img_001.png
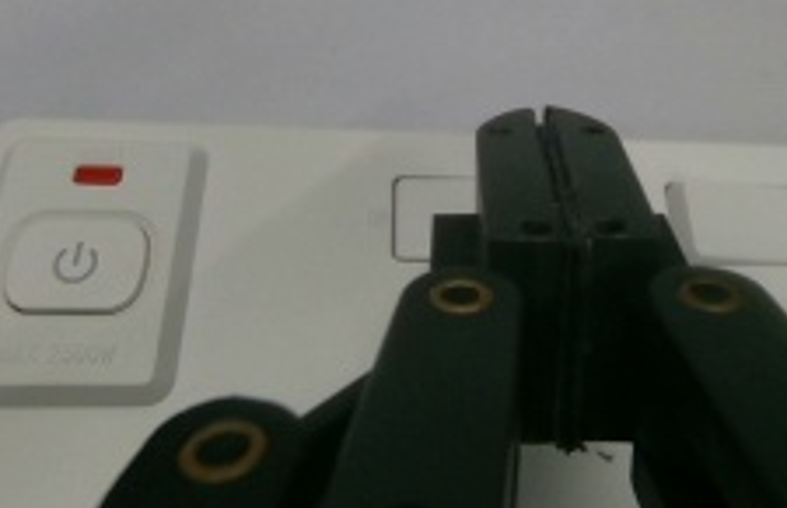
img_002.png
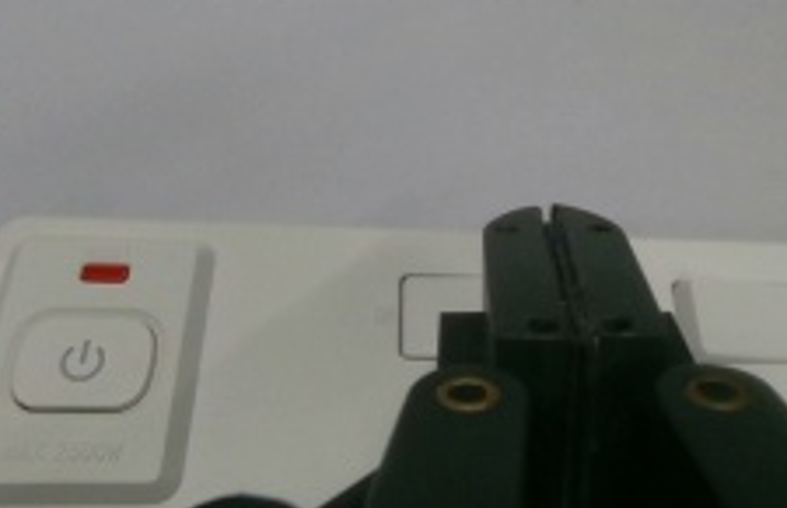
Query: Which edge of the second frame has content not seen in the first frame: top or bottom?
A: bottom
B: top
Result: B: top
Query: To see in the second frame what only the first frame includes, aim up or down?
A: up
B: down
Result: B: down
